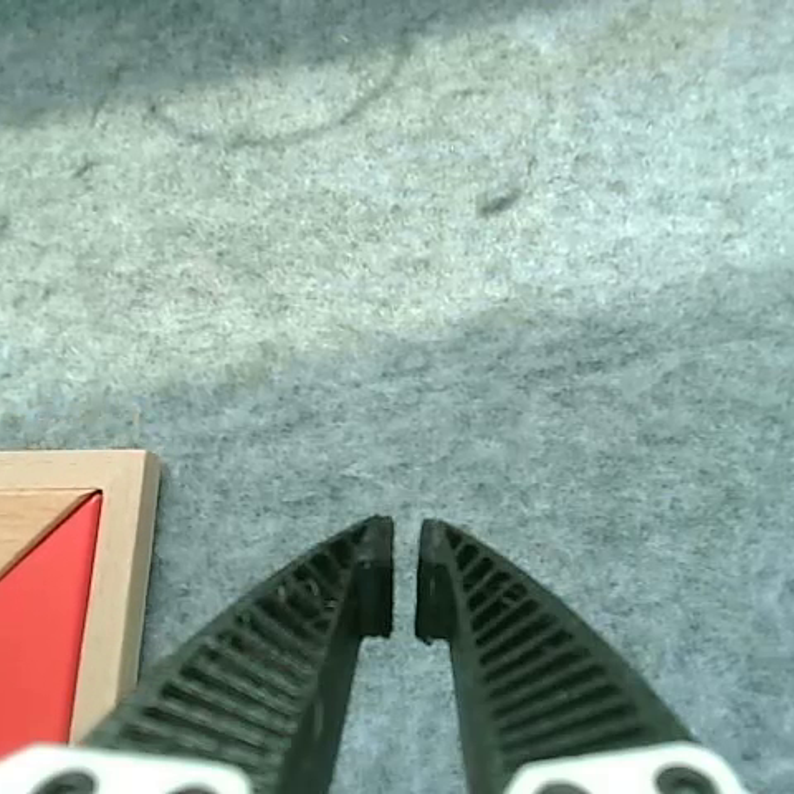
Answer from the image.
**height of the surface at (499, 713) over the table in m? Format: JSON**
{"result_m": 0.086}

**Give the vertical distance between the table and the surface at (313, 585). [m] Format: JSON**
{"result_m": 0.068}

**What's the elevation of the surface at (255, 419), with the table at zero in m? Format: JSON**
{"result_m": 0.000}

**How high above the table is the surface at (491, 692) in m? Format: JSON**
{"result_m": 0.083}

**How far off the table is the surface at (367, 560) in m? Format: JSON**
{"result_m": 0.065}

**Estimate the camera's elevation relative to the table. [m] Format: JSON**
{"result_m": 0.178}

